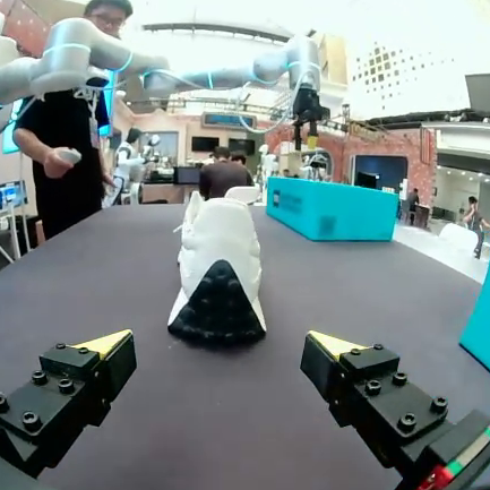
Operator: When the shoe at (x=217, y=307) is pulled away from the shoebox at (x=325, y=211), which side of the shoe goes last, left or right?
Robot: right
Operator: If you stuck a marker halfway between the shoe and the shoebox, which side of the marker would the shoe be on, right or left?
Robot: left
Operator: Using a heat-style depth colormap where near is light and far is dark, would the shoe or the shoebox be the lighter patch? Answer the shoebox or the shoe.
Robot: the shoe
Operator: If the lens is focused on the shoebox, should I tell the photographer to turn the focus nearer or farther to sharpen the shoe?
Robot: nearer
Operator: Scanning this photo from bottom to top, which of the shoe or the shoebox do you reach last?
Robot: the shoebox
